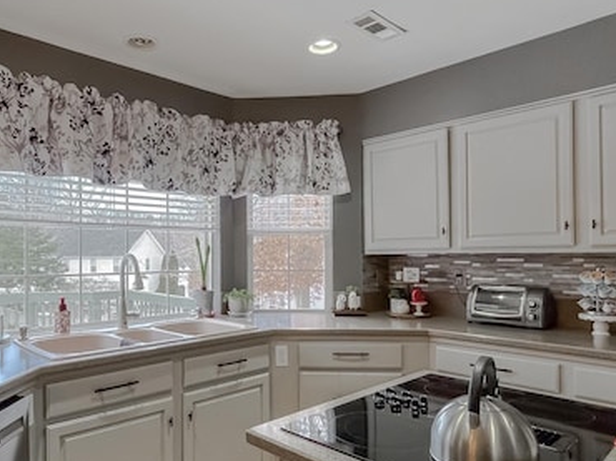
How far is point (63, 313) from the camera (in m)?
2.385
